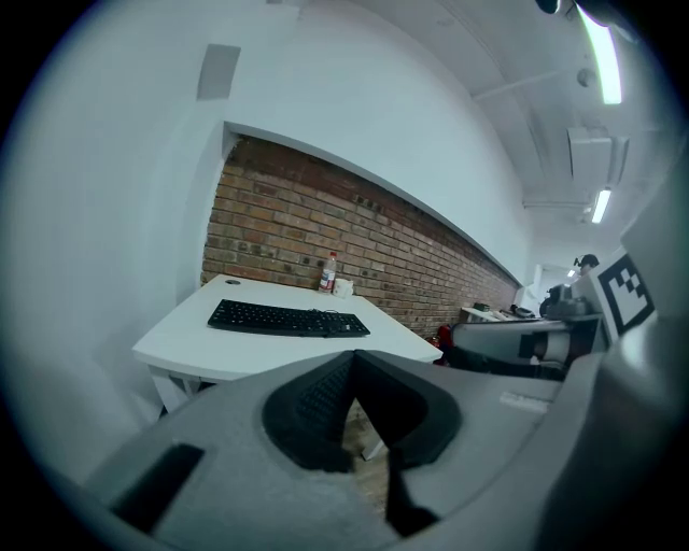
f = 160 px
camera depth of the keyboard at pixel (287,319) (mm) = 419
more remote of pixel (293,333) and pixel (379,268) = pixel (379,268)
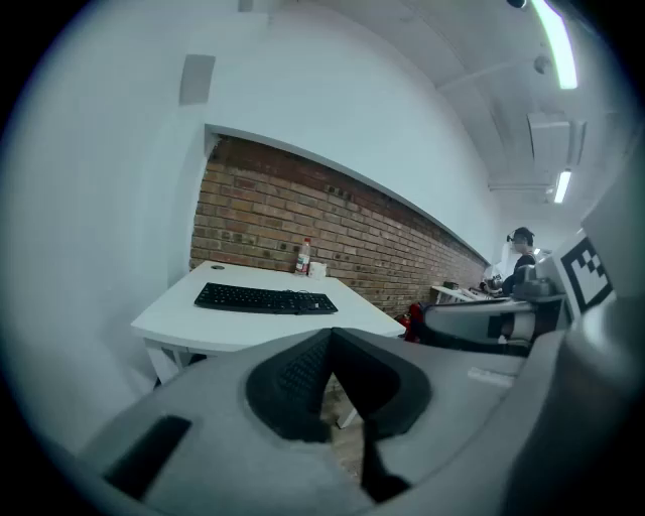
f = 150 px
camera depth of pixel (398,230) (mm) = 1188
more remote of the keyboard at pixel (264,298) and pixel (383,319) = pixel (383,319)
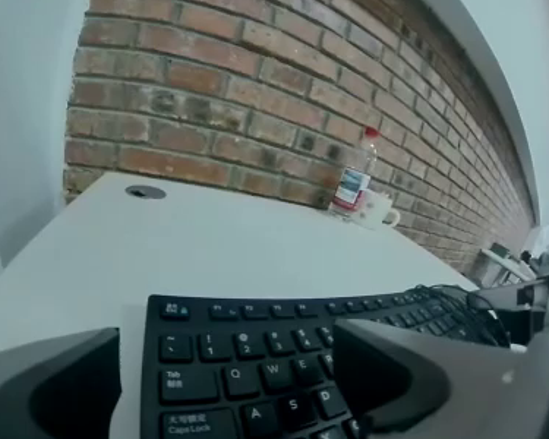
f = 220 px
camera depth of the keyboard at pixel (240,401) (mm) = 79
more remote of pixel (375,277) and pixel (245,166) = pixel (245,166)
